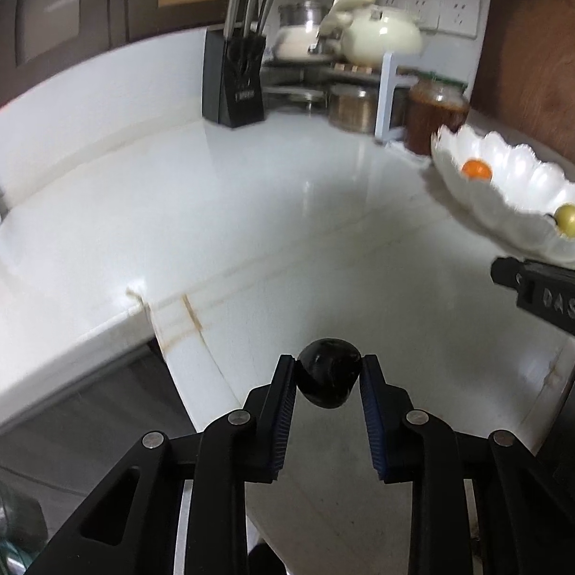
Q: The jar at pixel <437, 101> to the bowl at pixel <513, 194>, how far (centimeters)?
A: Best guess: 18.2cm.
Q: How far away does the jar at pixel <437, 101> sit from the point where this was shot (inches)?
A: Roughly 13.6in from the viewpoint.
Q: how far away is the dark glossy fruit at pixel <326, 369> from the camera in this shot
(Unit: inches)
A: Approximately 4.3in.
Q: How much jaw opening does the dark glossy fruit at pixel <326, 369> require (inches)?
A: Just about 1.0in.
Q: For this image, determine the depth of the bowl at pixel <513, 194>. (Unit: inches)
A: Somewhere near 14.2in.
